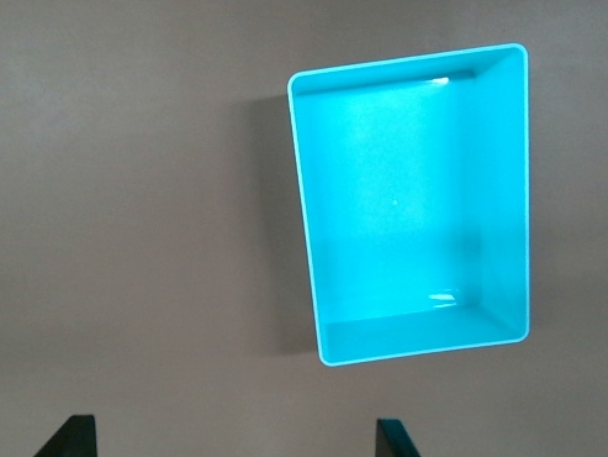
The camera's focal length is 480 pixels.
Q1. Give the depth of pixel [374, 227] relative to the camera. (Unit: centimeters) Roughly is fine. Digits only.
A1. 62

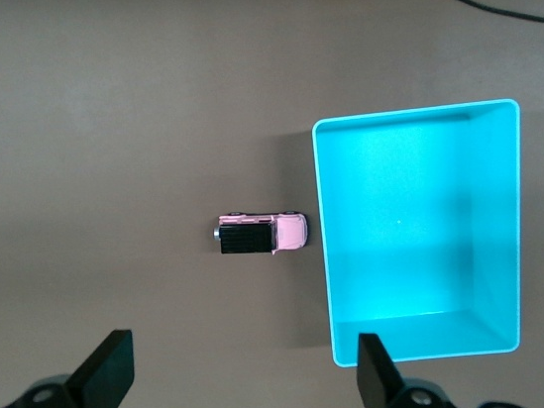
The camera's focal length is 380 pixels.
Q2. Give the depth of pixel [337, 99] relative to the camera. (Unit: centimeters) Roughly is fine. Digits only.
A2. 54

